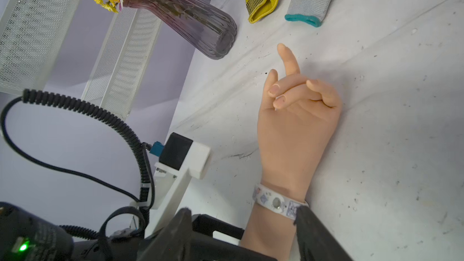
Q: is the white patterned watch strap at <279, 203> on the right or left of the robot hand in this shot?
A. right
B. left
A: A
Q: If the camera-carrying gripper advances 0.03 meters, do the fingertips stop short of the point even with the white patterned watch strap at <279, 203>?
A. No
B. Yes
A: B
